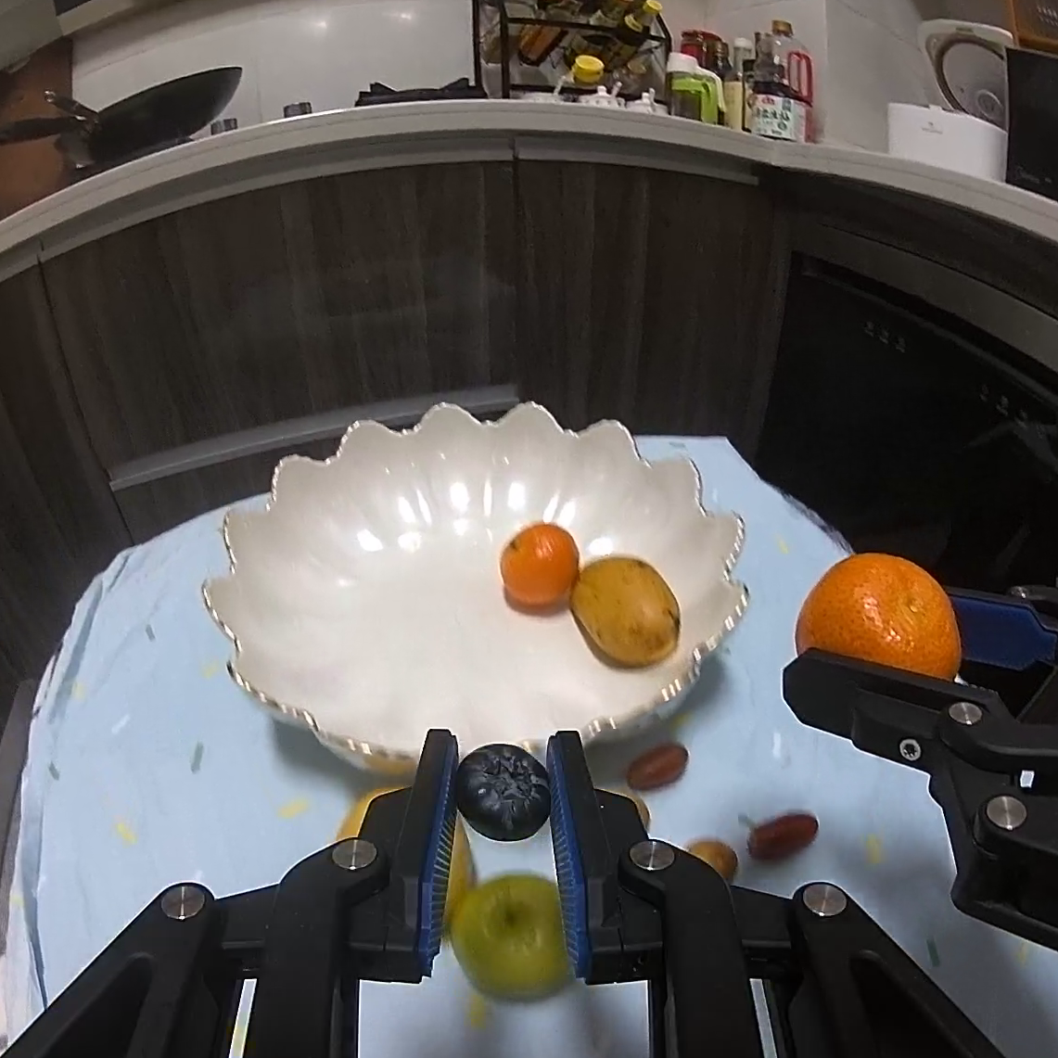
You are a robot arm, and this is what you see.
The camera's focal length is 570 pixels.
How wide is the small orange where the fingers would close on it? 4.3 cm
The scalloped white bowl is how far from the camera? 33.5 cm
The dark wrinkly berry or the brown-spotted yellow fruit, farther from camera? the brown-spotted yellow fruit
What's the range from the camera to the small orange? 30.9 cm
